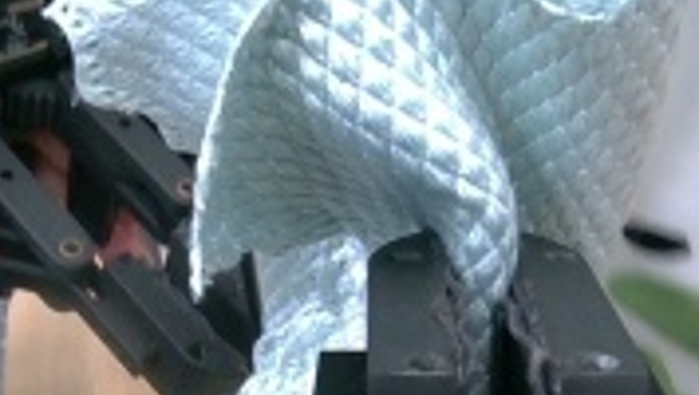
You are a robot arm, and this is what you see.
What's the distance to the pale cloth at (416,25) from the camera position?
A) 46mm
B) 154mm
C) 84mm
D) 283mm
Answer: C) 84mm
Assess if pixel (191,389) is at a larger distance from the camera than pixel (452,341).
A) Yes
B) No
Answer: A) Yes
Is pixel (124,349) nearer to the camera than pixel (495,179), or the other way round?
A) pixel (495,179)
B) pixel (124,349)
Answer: A) pixel (495,179)
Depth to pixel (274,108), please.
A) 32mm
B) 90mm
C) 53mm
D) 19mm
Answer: B) 90mm
